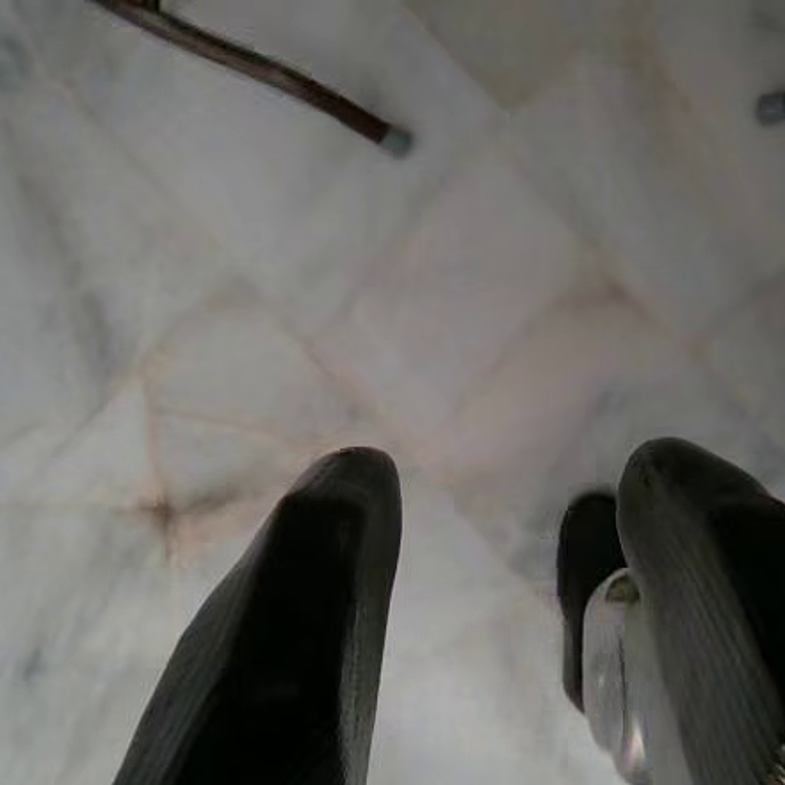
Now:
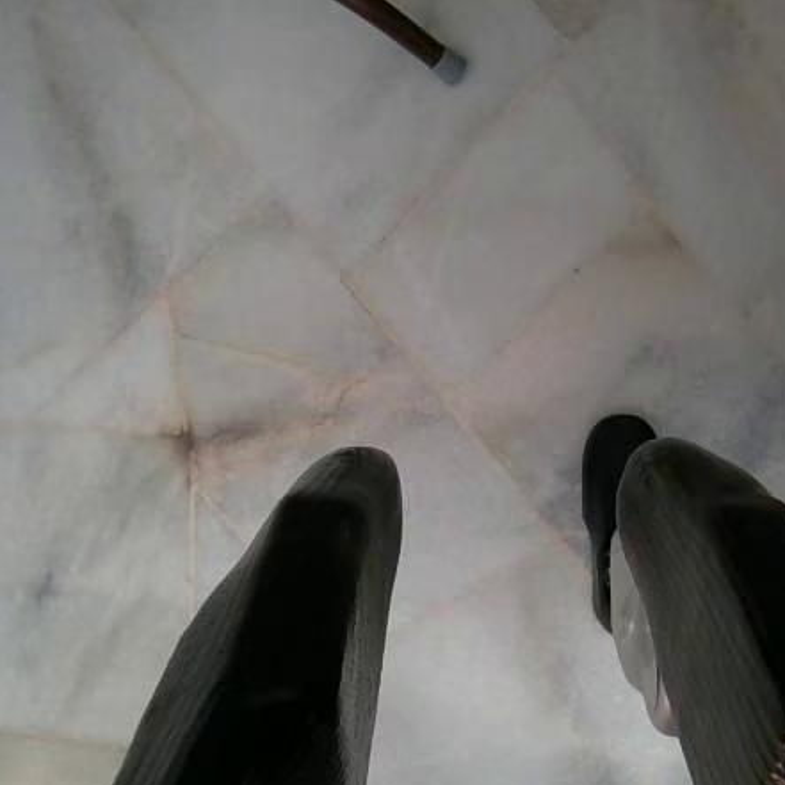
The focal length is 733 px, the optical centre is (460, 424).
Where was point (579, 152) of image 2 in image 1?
[525, 213]
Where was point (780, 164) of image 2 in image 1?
[718, 213]
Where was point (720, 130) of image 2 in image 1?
[657, 185]
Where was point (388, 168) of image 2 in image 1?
[345, 239]
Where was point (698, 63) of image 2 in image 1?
[632, 123]
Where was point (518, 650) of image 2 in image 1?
[498, 701]
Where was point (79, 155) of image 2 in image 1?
[51, 245]
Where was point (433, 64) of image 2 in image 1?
[379, 141]
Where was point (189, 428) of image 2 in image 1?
[166, 500]
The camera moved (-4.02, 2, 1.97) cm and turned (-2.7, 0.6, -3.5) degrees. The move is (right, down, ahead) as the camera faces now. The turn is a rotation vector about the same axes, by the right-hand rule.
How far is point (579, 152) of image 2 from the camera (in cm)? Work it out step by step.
Match in image 1: (525, 213)
Lens distortion: small
With the camera's turn undone = (525, 213) rotated by (2.7, -0.6, 3.5) degrees = (532, 180)
Disparity in x = 532 - 579 = -47 px
Pixels from centre = 532 - 460 = 72 px
Depth = (focal length · move right - pixels from centre · move ahead) / disparity = (733 · (-4.02) - 72 · 1.97) / (-47) = (-2946.66 - 141.84) / (-47) = -3088.5 / (-47) = 65.7 cm
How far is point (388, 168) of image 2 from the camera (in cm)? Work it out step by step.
Match in image 1: (345, 239)
Lens distortion: small
With the camera's turn undone = (345, 239) rotated by (2.7, -0.6, 3.5) degrees = (348, 194)
Disparity in x = 348 - 388 = -40 px
Pixels from centre = 348 - 460 = -112 px
Depth = (focal length · move right - pixels from centre · move ahead) / disparity = (733 · (-4.02) - (-112) · 1.97) / (-40) = (-2946.66 - (-220.64)) / (-40) = -2726.02 / (-40) = 68.2 cm
